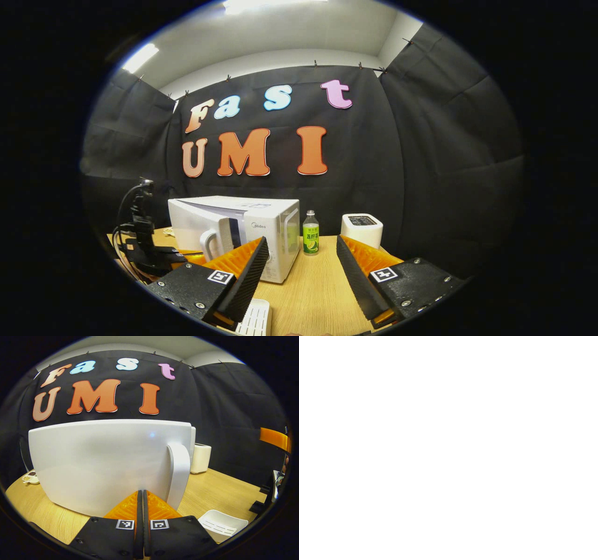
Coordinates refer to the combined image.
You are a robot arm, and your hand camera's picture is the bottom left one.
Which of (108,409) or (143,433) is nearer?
(143,433)

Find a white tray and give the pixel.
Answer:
(223, 526)

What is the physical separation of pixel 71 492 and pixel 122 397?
69.4cm

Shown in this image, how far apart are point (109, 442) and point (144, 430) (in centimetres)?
4.9

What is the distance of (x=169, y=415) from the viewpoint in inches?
26.80

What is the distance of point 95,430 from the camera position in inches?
4.62

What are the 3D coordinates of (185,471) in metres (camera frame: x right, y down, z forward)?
(0.047, 0.034, 0.120)

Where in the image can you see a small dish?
(30, 478)

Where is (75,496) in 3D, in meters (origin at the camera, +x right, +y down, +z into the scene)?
(-0.139, 0.105, 0.129)

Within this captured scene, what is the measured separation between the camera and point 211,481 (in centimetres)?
40.3

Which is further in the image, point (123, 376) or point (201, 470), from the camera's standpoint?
point (123, 376)

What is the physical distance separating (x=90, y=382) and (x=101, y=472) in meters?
0.793

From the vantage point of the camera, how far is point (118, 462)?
0.130 meters

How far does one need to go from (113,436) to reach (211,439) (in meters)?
0.775

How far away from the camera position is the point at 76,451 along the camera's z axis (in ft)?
0.384

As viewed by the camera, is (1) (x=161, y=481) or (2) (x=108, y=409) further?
(2) (x=108, y=409)

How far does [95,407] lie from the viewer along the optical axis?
1.831ft

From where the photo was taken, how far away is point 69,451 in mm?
115

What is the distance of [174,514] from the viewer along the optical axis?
7.7 centimetres
